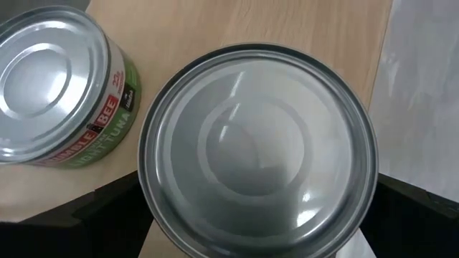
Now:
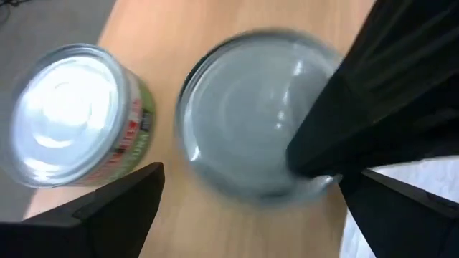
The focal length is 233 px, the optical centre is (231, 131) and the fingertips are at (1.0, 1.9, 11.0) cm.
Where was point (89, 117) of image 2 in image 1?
[65, 87]
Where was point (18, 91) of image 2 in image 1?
out of view
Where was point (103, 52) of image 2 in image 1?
[90, 20]
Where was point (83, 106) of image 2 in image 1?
[60, 71]
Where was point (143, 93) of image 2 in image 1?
[128, 68]
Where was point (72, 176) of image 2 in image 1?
[33, 154]
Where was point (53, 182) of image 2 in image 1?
[10, 158]
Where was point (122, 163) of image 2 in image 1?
[97, 143]
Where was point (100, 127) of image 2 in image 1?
[77, 99]
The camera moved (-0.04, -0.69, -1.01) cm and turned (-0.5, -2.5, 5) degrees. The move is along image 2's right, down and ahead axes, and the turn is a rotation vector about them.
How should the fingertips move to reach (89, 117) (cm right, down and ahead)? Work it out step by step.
Same point in image 1: (65, 87)
Lens distortion: small
With the camera's turn undone = (65, 87) rotated by (0.5, 2.5, -5) degrees = (76, 100)
Disparity in y = 100 − 117 = -17 px
Pixels from centre = 100 − 131 = -31 px
Depth = (focal length × move down − pixels from centre × move ahead) ÷ disparity = (233 × (-0.69) − (-31) × (-1.01)) ÷ (-17) = (-160.77 − 31.31) ÷ (-17) = -192.08 ÷ (-17) = 11.3 cm
Right of the camera = (x − centre x) × depth ÷ focal length = (89 − 231) × 11.3 ÷ 233 = -6.9 cm
Down from the camera = (y − centre y) × depth ÷ focal length = (117 − 131) × 11.3 ÷ 233 = -0.7 cm
From the fingertips = (right, down, depth) − fingertips = (-6.9, -0.7, 11.3) − (1.0, 1.9, 11.0) = (-7.9, -2.6, 0.3) cm
Would closing now pinch that exact spot? no
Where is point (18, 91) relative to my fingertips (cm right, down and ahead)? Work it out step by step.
Same point in image 1: out of view, so can't triangulate
Estimated depth ≈ 12.7 cm
Right of the camera ≈ -11.8 cm
Down from the camera ≈ -2.2 cm
From the fingertips = (right, down, depth) − fingertips = (-11.8, -2.2, 12.7) − (1.0, 1.9, 11.0) = (-12.8, -4.1, 1.7) cm
Would closing now pinch that exact spot? no
